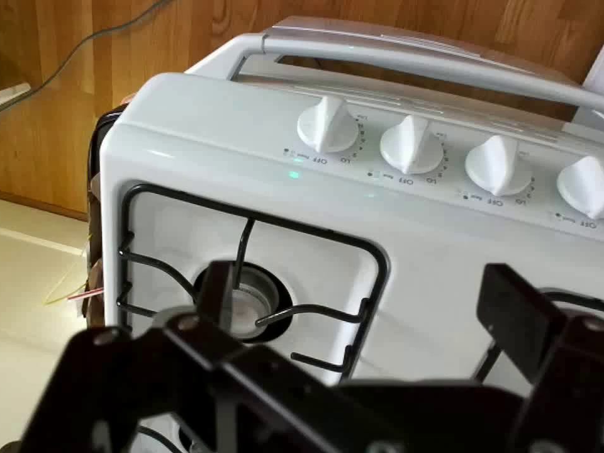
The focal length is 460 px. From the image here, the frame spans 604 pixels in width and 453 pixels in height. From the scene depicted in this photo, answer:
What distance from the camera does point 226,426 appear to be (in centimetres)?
9.7

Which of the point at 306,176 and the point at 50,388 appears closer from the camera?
the point at 50,388

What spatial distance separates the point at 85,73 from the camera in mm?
1330

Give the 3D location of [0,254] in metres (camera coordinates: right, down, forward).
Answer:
(-0.927, 0.086, 1.354)

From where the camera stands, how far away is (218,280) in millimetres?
138

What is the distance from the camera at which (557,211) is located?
379mm

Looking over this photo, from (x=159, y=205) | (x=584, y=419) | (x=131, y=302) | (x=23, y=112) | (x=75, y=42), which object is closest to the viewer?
(x=584, y=419)

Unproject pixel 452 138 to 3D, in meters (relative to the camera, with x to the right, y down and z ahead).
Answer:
(0.130, -0.076, 0.413)

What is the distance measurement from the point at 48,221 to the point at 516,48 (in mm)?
1498

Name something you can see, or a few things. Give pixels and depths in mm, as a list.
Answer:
- end knob (327, 124): 362 mm
- oven door handle (414, 59): 442 mm

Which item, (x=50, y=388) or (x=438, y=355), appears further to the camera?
(x=438, y=355)

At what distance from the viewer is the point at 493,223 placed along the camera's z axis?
36.4cm

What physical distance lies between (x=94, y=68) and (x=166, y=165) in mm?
1154

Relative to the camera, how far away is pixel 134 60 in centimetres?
128.9

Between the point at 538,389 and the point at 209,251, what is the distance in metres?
0.358

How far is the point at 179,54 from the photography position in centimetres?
126.3

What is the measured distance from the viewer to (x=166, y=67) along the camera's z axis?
4.217 ft

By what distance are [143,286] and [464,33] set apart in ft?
3.371
